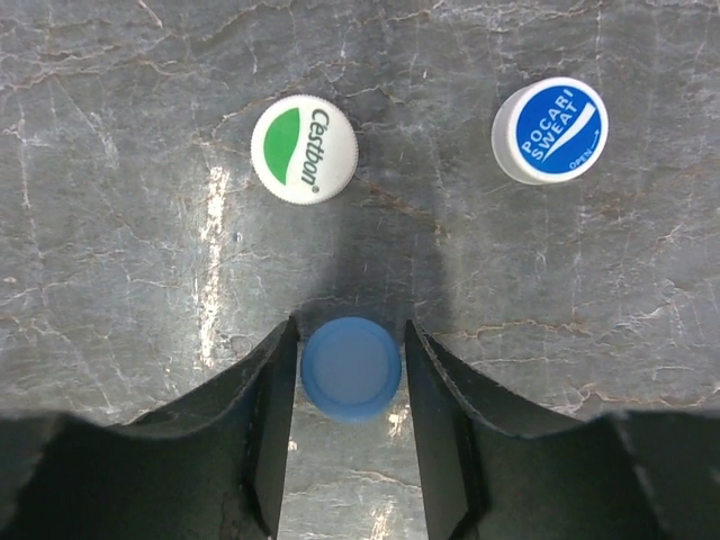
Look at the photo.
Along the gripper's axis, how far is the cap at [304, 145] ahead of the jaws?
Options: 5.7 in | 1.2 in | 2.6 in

1.2 in

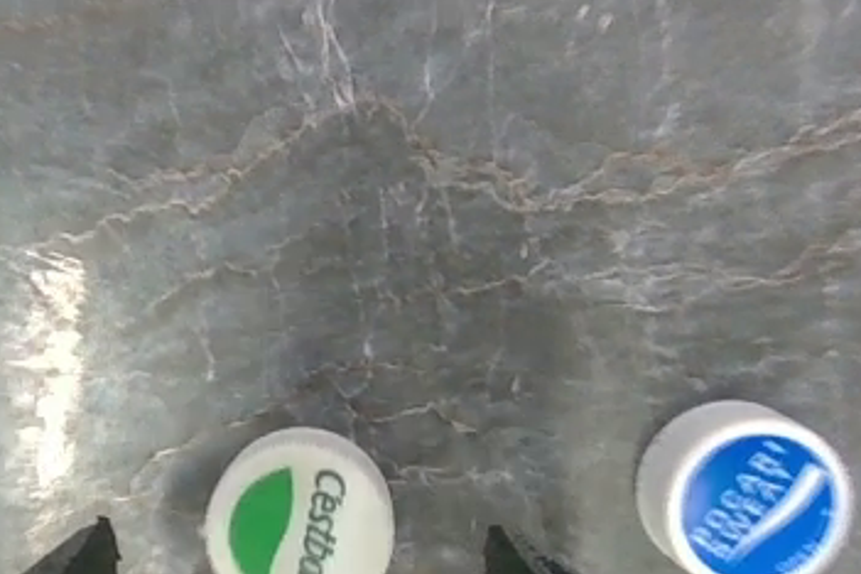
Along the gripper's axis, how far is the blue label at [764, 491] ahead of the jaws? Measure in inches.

0.3 in

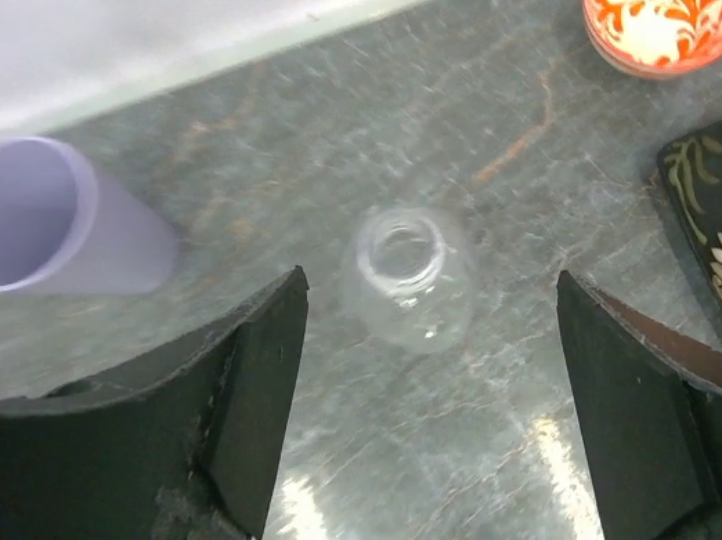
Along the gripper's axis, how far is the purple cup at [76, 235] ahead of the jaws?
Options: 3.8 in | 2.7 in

3.8 in

